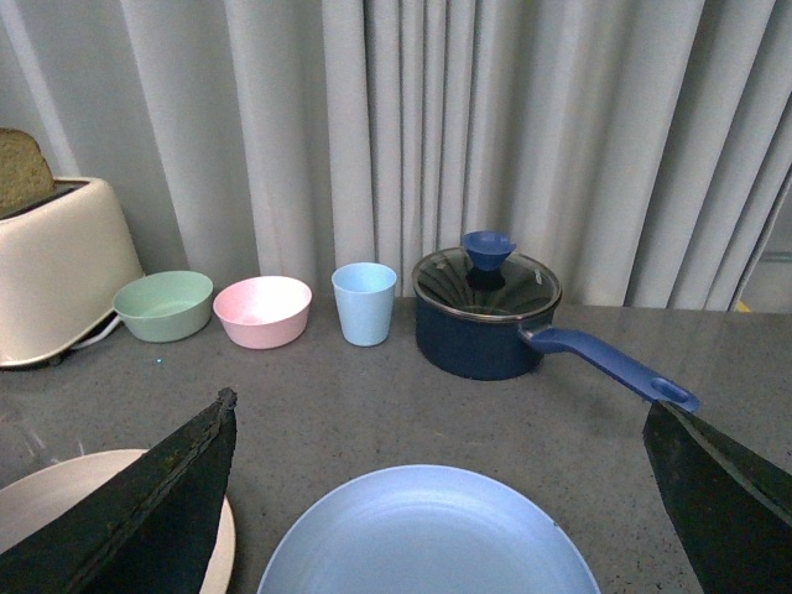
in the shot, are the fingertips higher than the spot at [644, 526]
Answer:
yes
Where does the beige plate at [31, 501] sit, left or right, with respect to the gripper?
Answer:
left
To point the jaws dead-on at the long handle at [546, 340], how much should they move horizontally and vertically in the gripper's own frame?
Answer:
right by 13.3 centimeters, down by 19.5 centimeters
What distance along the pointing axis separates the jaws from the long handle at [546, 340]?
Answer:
31.1 centimeters
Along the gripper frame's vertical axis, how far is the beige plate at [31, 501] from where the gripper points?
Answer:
down by 24.9 centimeters
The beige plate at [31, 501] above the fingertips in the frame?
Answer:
no
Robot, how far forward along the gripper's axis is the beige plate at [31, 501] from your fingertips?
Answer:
17.0 centimeters
